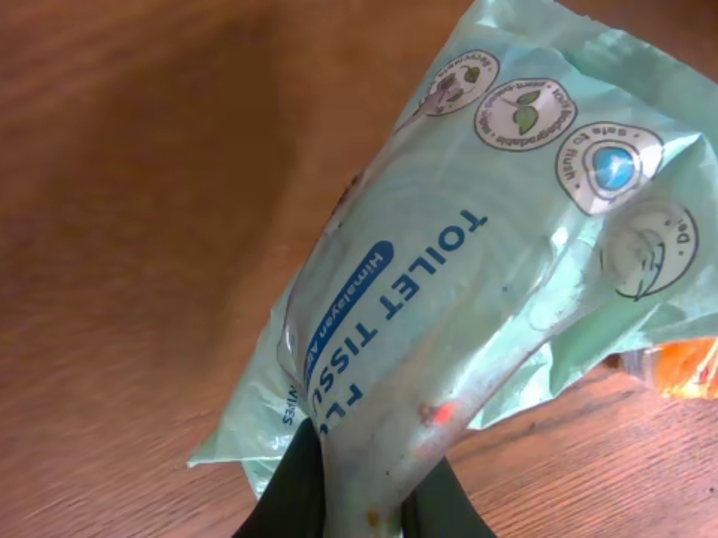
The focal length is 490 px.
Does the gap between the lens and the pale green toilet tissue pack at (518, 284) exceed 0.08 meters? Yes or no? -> No.
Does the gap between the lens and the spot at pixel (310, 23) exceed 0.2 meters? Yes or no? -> No.
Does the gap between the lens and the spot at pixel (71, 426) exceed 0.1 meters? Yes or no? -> Yes.
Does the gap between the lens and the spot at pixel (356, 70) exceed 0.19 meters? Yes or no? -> No.
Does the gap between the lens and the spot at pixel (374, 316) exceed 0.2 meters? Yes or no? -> No.
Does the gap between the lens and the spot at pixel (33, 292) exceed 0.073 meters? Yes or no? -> Yes.
